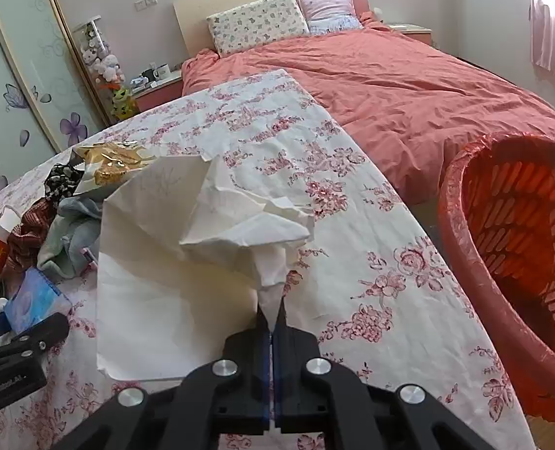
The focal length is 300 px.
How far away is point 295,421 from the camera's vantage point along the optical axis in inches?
2.52

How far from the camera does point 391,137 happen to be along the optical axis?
69.9cm

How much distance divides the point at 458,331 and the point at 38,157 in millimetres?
1950

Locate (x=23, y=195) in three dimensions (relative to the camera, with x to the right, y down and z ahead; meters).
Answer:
(-0.438, -0.056, 0.381)

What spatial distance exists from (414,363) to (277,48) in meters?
2.003

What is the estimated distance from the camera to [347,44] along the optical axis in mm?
1568

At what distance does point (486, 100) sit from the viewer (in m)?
0.791

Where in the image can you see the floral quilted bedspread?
[395, 269]

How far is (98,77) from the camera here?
1840 mm

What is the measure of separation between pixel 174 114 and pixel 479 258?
42.4 centimetres

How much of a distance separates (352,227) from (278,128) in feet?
0.528

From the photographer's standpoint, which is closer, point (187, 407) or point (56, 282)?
point (187, 407)

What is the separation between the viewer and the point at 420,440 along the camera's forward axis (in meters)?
0.048

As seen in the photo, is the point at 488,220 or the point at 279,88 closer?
the point at 488,220

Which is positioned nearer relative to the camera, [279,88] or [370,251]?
[370,251]

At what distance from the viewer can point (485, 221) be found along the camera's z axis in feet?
0.990

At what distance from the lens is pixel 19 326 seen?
15.1cm

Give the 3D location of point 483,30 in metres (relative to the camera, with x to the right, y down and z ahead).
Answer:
(1.936, -1.844, 1.870)
